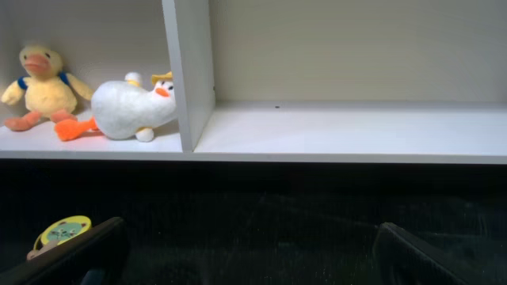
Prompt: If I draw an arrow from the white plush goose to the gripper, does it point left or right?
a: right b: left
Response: a

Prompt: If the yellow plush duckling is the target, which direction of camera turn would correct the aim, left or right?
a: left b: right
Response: a

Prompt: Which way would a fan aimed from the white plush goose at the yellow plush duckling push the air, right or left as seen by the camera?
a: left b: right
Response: a

